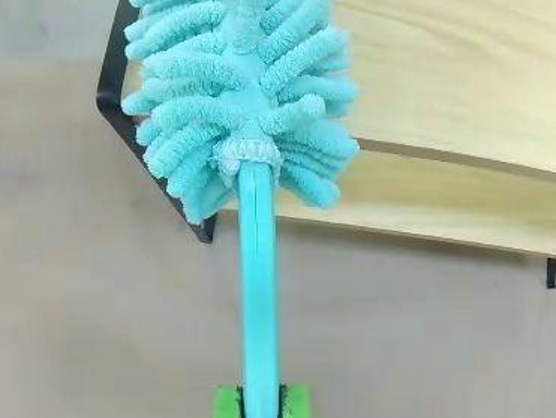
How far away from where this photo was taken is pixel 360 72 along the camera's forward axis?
247mm

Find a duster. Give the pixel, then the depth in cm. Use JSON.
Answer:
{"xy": [242, 84], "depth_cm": 14.9}

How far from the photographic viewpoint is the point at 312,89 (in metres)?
0.152

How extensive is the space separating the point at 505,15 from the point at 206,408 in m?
0.455

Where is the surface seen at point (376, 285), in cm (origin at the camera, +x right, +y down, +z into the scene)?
(10.1, 7.6, 54.7)

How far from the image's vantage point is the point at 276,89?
0.150 m

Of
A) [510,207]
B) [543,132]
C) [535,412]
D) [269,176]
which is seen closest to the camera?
[269,176]

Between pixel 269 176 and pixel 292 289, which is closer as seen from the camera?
pixel 269 176

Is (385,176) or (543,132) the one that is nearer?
(543,132)

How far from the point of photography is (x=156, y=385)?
54.1 centimetres

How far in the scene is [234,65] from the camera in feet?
0.486

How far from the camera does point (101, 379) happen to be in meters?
0.546

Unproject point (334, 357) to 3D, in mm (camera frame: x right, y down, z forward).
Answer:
(59, 148, 535)

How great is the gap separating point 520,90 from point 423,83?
49 millimetres

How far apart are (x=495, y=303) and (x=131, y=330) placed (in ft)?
1.262

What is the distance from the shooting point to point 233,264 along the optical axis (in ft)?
1.849

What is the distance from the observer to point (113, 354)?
55.1 centimetres

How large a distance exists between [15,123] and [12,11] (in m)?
0.205
